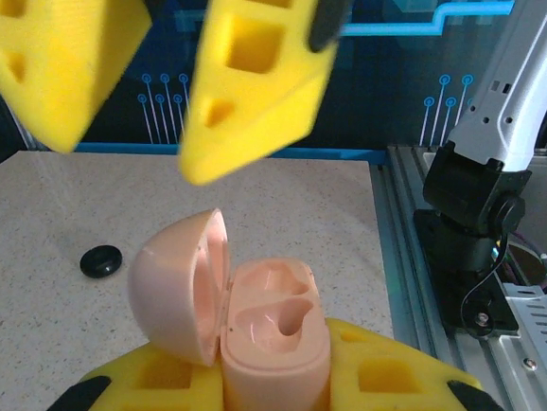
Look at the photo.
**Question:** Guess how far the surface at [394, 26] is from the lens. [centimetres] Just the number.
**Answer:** 58.2

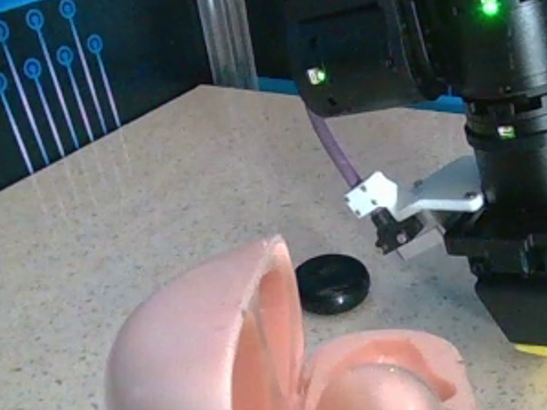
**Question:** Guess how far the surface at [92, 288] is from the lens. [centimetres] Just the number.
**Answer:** 50.0

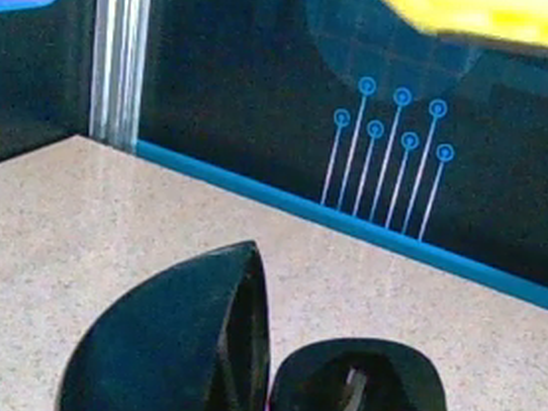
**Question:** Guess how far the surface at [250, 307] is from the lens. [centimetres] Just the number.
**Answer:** 8.4

